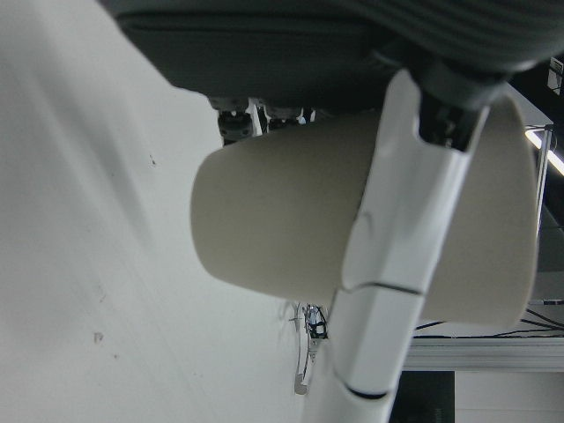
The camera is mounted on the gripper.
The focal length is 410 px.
- what's the real distance the point at (340, 181) to the beige cup located at (282, 229)
Answer in cm. Round it.
- About 2 centimetres apart.
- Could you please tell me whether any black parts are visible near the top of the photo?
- Yes, there are.
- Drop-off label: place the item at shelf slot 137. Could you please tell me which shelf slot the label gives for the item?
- The label gives shelf slot 137.
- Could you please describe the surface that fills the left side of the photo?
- It is a plain, pale surface with a few small dark marks on it.
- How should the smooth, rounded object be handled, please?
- Grip it gently and keep it steady.
